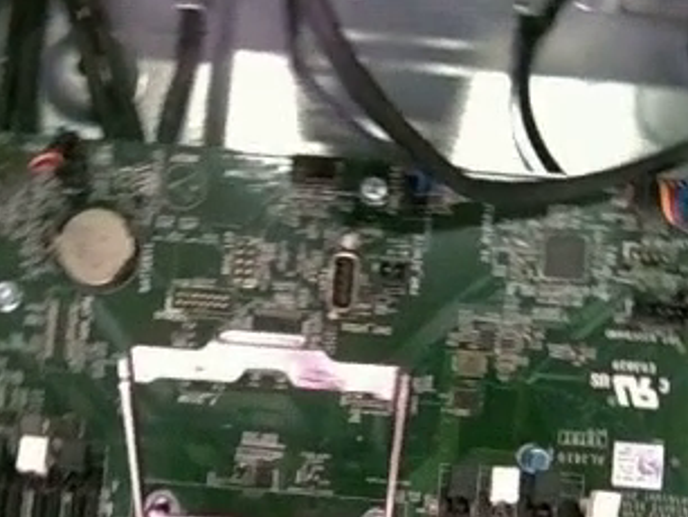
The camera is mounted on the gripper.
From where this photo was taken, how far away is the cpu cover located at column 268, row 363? Looks like 23.1 centimeters.
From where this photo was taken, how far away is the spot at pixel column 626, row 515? Looks like 22.6 centimeters.
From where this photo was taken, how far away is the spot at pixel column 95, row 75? Looks like 25.5 centimeters.
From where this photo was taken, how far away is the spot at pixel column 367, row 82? Looks like 19.2 centimeters.
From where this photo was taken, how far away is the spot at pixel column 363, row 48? Looks like 26.3 centimeters.
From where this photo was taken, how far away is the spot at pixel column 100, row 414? Looks like 22.9 centimeters.
